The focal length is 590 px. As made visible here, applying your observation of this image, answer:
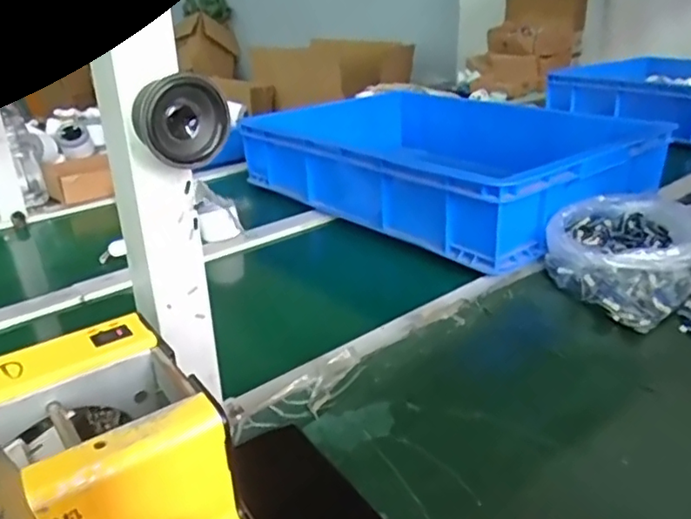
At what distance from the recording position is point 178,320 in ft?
1.362

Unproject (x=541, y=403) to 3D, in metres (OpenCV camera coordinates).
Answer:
(0.167, 0.123, 0.505)

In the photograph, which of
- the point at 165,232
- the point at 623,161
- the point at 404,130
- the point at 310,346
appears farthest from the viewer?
the point at 404,130

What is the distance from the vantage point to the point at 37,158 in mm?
1027

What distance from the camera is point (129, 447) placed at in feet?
0.864

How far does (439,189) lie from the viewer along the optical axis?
0.723 metres

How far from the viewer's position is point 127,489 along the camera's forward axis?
0.864 ft

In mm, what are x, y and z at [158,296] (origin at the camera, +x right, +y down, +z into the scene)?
(-127, 25, 404)

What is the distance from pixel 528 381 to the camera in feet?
1.752

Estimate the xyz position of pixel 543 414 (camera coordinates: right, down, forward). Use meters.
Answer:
(0.165, 0.129, 0.493)

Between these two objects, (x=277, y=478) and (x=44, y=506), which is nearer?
(x=44, y=506)

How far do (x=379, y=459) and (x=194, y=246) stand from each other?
21.1 cm

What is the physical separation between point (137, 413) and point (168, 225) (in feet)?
0.397

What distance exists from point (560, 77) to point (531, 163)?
1.435 ft

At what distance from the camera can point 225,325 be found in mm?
1179

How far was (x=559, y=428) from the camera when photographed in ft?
1.563

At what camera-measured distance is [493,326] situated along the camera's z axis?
61.6cm

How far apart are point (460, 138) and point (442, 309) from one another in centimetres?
67.4

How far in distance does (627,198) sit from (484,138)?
42.2 cm

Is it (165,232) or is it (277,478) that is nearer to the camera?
(165,232)

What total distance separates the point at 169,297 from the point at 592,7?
2.024 m

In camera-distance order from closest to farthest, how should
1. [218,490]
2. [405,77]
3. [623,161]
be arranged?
1. [218,490]
2. [623,161]
3. [405,77]
